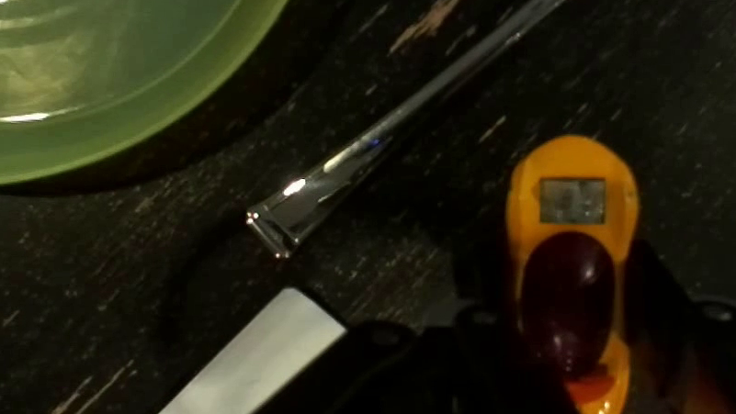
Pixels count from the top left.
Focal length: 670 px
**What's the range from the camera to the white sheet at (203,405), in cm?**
Somewhere near 19.6 cm.

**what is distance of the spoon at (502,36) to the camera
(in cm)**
18.7 cm or so.

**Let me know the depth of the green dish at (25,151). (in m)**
About 0.182 m.

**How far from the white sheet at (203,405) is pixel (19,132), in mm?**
About 88 mm apart.

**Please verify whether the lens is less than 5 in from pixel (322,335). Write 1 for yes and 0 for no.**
0

